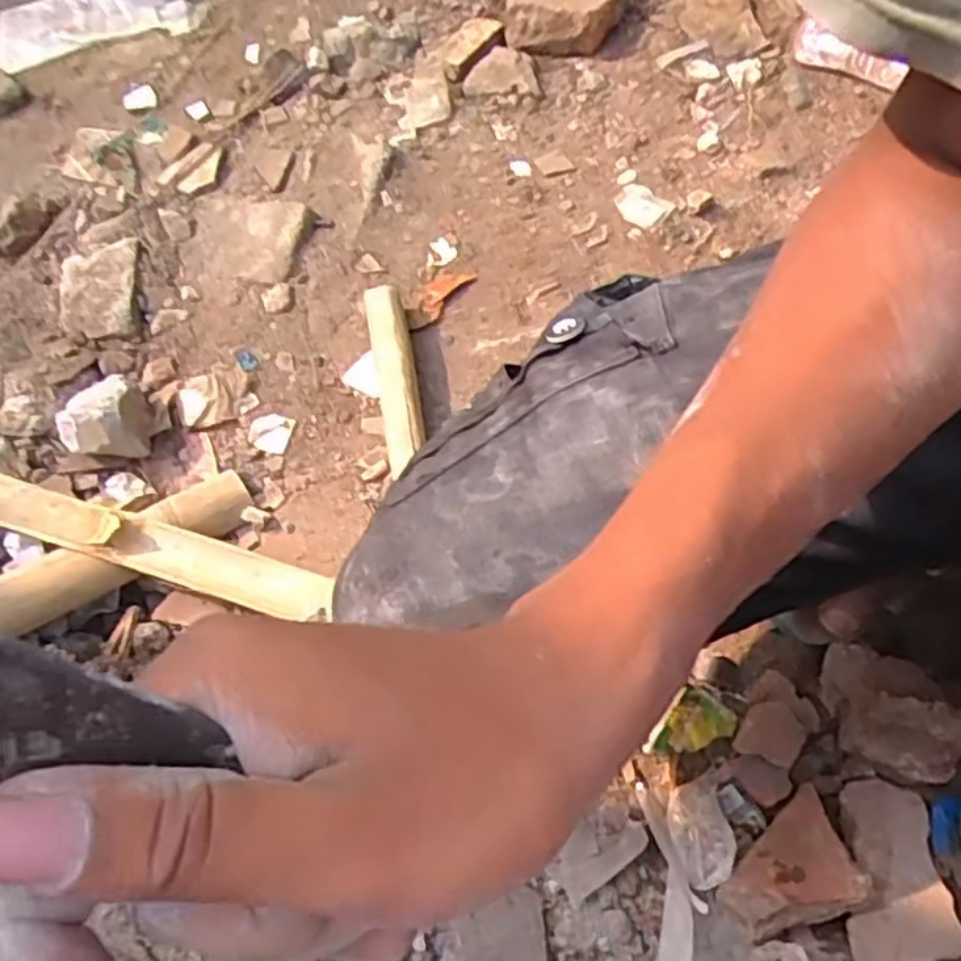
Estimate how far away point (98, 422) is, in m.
0.683
